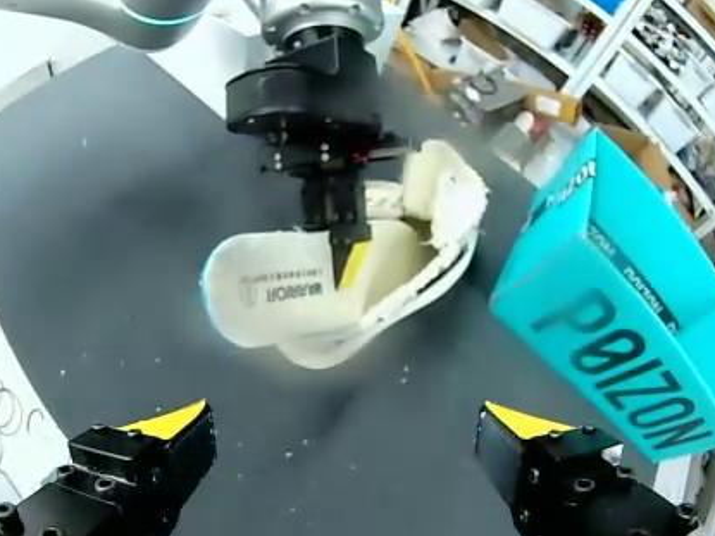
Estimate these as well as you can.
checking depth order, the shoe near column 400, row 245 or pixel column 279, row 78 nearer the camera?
pixel column 279, row 78
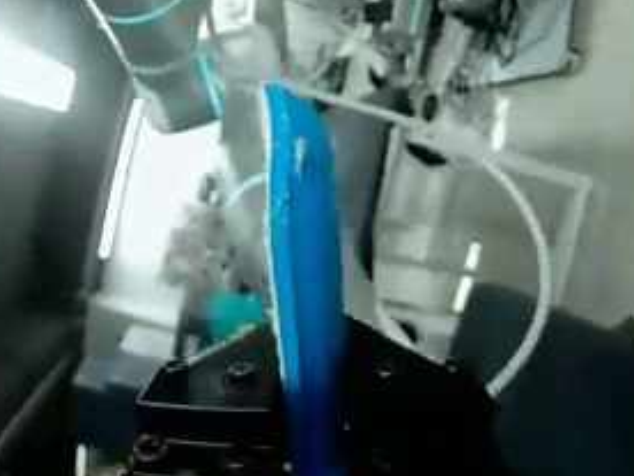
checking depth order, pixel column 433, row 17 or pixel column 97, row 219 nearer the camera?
pixel column 433, row 17
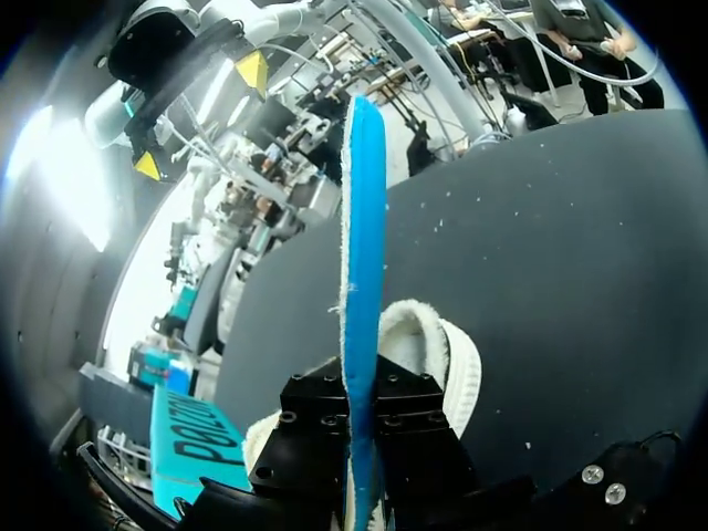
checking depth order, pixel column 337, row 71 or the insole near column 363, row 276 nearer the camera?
the insole near column 363, row 276
